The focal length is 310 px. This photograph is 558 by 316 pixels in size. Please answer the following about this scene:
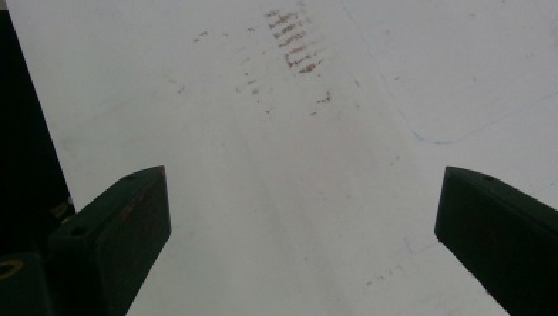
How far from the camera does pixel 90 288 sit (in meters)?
0.060

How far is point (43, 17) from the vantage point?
29.2cm

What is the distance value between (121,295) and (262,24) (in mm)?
280

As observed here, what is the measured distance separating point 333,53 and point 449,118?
124 millimetres

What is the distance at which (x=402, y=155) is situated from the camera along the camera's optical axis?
0.283 metres

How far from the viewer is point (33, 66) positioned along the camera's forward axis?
0.283m

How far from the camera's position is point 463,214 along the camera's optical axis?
87mm

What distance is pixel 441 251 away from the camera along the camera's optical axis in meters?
0.270

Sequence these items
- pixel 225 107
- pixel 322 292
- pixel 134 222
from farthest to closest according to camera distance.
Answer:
pixel 225 107 > pixel 322 292 > pixel 134 222

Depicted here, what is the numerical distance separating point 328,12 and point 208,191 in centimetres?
20.6

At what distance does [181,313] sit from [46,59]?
26.3cm

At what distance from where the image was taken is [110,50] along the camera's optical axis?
288 millimetres

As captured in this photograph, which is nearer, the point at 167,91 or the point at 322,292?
the point at 322,292

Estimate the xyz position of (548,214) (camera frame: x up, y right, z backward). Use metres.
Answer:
(-0.012, 0.059, -0.068)

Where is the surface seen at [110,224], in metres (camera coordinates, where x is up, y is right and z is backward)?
(-0.014, -0.036, -0.065)

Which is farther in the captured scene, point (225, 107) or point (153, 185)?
point (225, 107)

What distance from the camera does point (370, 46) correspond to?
0.299 metres

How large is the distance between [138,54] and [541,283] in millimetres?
316

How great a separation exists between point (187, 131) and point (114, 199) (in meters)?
0.211

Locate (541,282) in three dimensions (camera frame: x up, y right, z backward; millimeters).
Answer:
(-26, 54, -64)

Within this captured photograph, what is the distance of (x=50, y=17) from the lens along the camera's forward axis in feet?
0.957

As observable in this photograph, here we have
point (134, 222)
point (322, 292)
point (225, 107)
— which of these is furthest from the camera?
point (225, 107)

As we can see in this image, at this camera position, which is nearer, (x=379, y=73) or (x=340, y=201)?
(x=340, y=201)
